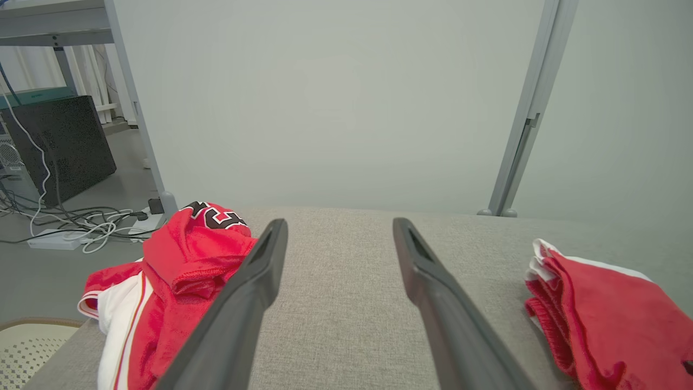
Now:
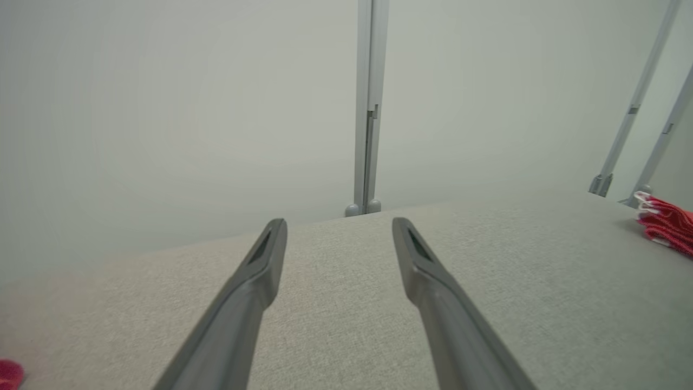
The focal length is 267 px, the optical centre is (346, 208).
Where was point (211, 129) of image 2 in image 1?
[379, 120]
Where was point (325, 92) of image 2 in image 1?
[487, 97]
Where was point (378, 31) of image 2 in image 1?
[557, 42]
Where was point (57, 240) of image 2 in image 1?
[250, 188]
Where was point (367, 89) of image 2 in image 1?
[532, 97]
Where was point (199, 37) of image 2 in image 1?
[390, 43]
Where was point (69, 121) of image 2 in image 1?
[281, 101]
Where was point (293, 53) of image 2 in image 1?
[466, 60]
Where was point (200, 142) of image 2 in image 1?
[368, 130]
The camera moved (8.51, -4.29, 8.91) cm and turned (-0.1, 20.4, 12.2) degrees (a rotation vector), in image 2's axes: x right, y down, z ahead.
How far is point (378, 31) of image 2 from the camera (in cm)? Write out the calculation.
Same point in image 1: (557, 42)
Lens distortion: too large to triangulate
Depth by eye ≈ 58.0 cm
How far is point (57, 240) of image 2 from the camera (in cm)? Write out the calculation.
Same point in image 1: (250, 188)
Lens distortion: too large to triangulate
Depth by eye ≈ 55.5 cm
